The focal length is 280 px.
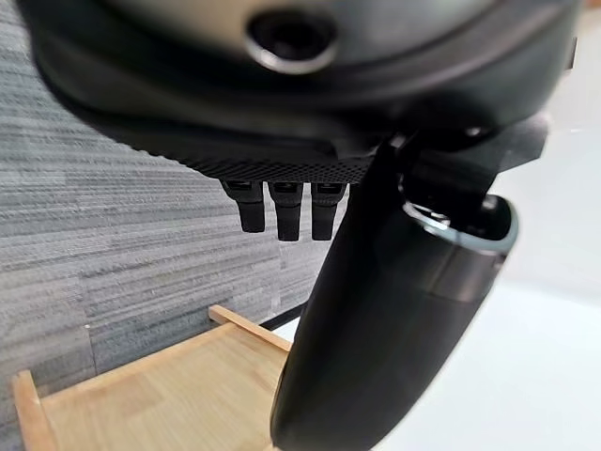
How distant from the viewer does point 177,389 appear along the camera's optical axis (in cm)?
44.5

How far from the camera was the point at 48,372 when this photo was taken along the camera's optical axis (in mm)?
493

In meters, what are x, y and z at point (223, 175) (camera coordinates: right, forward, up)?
(-0.031, 0.098, 0.021)

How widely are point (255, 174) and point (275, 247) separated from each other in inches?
29.55

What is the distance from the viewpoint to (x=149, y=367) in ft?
1.612

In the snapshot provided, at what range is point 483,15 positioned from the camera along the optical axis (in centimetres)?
3.8

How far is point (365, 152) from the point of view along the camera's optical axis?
7.1 cm

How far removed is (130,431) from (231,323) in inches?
10.28

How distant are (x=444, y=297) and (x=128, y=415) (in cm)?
50.6

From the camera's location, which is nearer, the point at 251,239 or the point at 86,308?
the point at 86,308

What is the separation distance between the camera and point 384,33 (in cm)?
4.4

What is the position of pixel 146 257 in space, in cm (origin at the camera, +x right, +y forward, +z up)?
(-34.2, 58.1, -4.2)

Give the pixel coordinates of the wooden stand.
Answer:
(149, 396)

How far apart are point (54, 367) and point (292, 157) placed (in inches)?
26.30

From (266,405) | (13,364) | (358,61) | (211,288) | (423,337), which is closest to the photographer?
(358,61)

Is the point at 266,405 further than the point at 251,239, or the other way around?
the point at 251,239

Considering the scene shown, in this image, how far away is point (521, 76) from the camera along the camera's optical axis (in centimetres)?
4.5

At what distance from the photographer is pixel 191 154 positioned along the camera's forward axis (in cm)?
7.2
